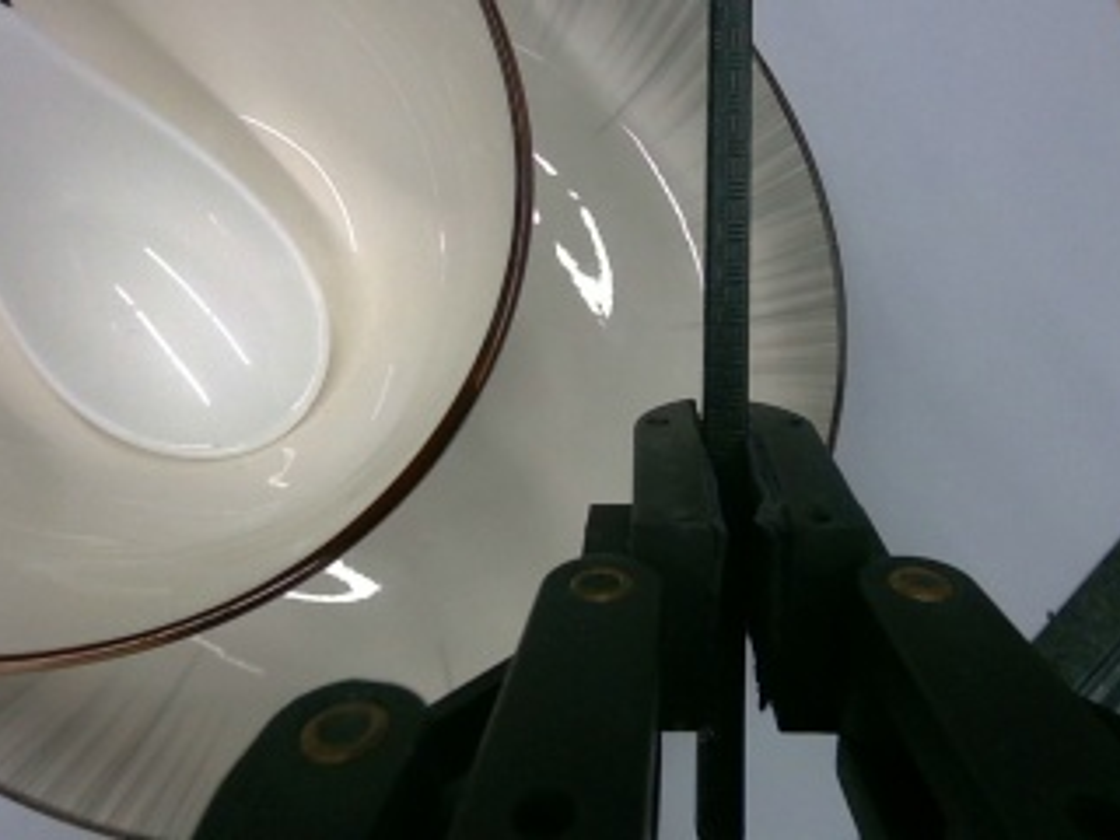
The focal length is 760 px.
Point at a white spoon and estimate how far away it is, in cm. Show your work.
Pixel: (138, 299)
Opposite edges: (6, 309), (182, 134)
Size in pixels = √((182 − 6)² + (309 − 134)²) = 248 px
True size ≈ 3.8 cm
Depth = focal length × true size / size in pixels = 760 × 3.8 / 248 = 11.6 cm
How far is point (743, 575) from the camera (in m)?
0.090
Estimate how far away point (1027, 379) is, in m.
0.195
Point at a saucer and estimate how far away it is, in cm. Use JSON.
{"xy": [575, 400], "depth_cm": 16.1}
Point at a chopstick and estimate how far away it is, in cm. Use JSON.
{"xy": [726, 211], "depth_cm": 8.6}
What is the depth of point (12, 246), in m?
0.113
